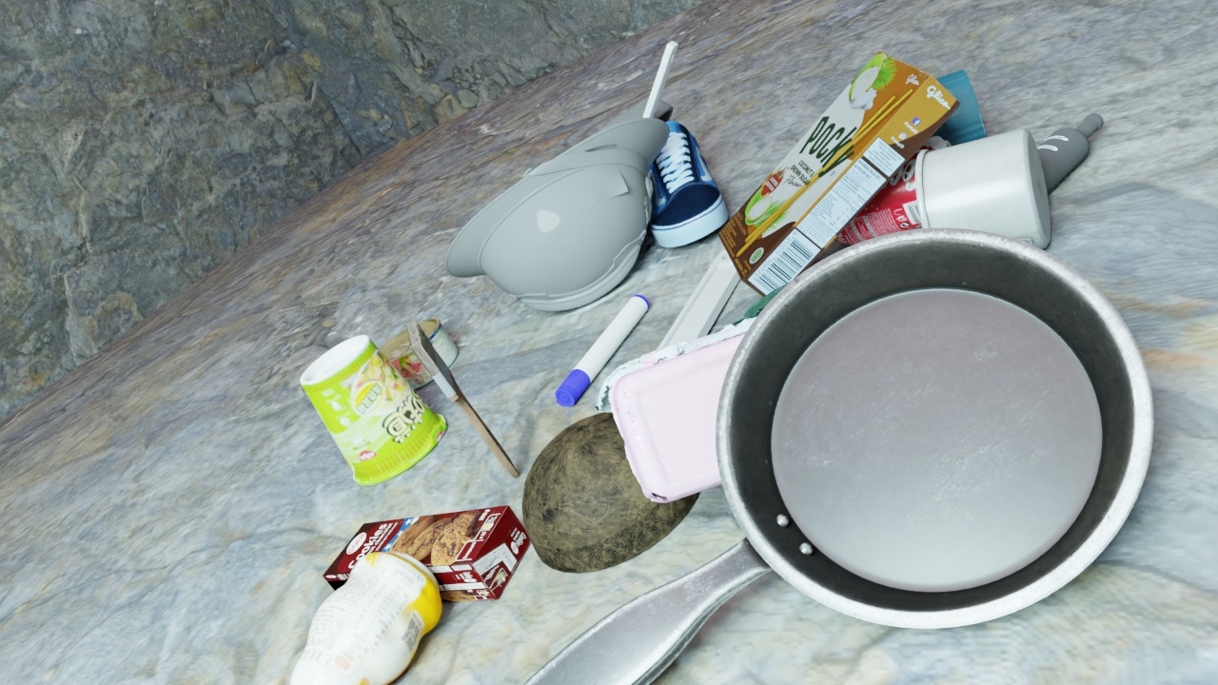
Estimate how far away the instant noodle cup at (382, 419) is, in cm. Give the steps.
Opposite edges: (331, 348), (411, 466)
Actual size: about 12.9 cm
Apparent size = sqrt((411 - 331)^2 + (466 - 348)^2) = 143 px
Focal length: about 870 px
Distance = focal length * actual size / apparent size = 870 * 12.9 / 143 = 78.5 cm
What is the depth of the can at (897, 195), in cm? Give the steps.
Opposite edges: (948, 141), (847, 245)
Actual size: about 11.5 cm
Apparent size = sqrt((948 - 847)^2 + (245 - 141)^2) = 145 px
Distance = focal length * actual size / apparent size = 870 * 11.5 / 145 = 69.0 cm
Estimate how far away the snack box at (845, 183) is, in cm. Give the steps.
Opposite edges: (924, 71), (740, 276)
Actual size: about 20.7 cm
Apparent size = sqrt((924 - 740)^2 + (276 - 71)^2) = 275 px
Distance = focal length * actual size / apparent size = 870 * 20.7 / 275 = 65.5 cm
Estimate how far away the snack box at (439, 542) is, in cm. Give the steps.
Opposite edges: (327, 568), (526, 550)
Actual size: about 13.5 cm
Apparent size = sqrt((526 - 327)^2 + (568 - 550)^2) = 200 px
Distance = focal length * actual size / apparent size = 870 * 13.5 / 200 = 58.7 cm
